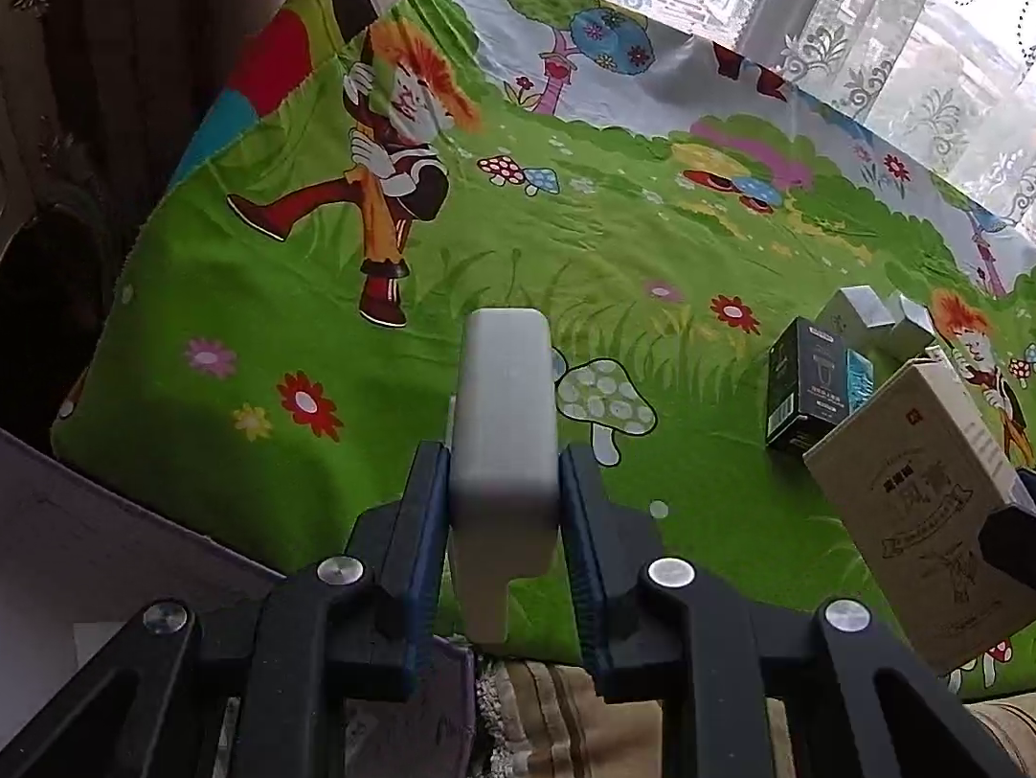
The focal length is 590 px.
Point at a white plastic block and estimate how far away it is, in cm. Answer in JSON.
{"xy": [502, 490], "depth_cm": 10.8}
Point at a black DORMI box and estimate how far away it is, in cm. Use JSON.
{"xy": [805, 377], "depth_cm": 31.3}
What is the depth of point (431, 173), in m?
0.412
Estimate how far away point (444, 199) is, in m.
0.401
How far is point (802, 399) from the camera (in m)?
0.301
